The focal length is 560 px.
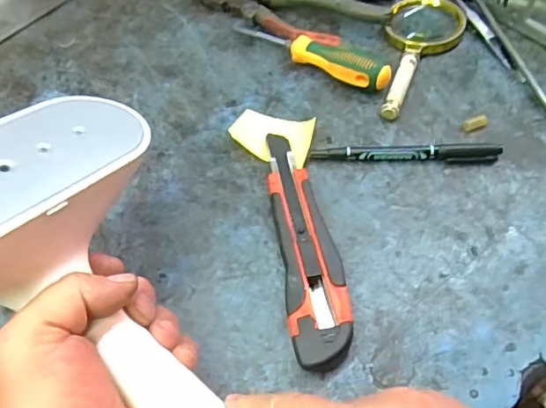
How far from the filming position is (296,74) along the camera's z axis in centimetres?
48.1

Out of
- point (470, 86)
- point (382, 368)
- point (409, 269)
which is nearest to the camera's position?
point (382, 368)

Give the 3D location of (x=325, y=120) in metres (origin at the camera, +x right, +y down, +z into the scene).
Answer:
(0.041, -0.066, 0.445)

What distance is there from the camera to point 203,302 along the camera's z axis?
0.36 m

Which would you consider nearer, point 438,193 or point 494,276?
point 494,276

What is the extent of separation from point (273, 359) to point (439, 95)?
25.3 cm

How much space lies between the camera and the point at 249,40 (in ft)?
1.68

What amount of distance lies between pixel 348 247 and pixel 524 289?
11.3 centimetres

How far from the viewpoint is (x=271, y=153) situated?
42.0cm

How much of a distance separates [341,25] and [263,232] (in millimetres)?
234

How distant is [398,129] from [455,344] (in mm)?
173

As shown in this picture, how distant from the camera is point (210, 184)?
41.7 cm

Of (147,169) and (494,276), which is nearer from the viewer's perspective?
(494,276)

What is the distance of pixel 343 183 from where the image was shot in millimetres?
409

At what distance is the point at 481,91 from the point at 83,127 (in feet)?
1.04

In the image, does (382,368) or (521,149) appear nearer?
(382,368)

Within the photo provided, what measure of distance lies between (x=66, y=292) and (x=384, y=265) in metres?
0.20

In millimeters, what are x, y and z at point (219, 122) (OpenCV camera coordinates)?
(-43, -66, 454)

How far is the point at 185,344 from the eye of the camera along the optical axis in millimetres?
300

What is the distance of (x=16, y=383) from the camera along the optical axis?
0.789 ft

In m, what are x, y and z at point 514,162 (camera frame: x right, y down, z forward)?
(0.176, -0.030, 0.410)

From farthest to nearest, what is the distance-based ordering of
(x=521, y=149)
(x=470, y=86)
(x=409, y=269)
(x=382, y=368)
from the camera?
(x=470, y=86) → (x=521, y=149) → (x=409, y=269) → (x=382, y=368)

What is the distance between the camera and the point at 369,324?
348mm
